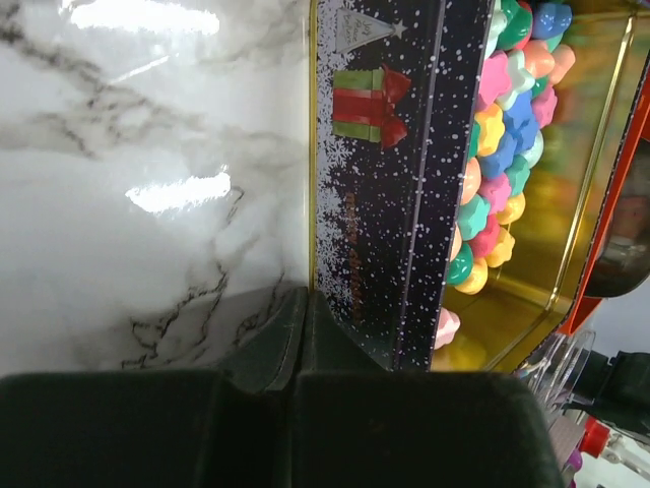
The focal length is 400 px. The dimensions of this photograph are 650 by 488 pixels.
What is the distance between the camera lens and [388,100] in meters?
0.10

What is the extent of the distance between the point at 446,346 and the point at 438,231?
111 millimetres

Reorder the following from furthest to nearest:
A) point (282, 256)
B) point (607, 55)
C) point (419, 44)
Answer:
point (607, 55), point (282, 256), point (419, 44)

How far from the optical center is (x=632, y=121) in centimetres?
21.5

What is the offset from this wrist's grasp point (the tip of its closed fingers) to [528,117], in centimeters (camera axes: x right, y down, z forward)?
(10.5, -8.3, 4.5)

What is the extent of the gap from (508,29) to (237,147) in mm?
121

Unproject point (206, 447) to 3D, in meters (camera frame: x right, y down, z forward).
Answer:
(-0.011, 0.018, 0.035)

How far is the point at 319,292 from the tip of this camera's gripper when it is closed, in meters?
0.01

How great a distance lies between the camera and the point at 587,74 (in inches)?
8.06

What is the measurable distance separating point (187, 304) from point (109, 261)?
0.090 feet

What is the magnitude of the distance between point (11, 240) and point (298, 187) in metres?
0.08

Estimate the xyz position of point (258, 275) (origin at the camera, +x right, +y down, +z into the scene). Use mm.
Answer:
(-23, 9, 135)

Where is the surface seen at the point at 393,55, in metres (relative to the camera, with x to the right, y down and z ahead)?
(0.016, -0.048, 0.098)

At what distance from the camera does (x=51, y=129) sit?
8.2 centimetres

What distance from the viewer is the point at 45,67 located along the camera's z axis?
0.256ft

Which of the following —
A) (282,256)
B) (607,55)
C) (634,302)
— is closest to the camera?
(282,256)

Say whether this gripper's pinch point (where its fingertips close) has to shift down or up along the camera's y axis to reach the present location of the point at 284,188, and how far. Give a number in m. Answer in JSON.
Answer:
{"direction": "up", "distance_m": 0.038}

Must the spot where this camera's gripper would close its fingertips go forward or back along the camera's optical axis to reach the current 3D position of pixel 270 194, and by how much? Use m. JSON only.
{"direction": "back", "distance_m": 0.022}

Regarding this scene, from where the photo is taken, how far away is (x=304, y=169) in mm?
134

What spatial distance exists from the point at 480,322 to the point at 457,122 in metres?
0.16

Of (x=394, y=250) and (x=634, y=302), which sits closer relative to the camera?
(x=394, y=250)

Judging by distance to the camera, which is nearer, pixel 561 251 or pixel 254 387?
pixel 254 387

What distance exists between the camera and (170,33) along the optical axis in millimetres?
91

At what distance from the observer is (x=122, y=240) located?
0.10m

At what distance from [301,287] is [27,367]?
0.267 ft

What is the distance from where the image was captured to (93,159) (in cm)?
8.9
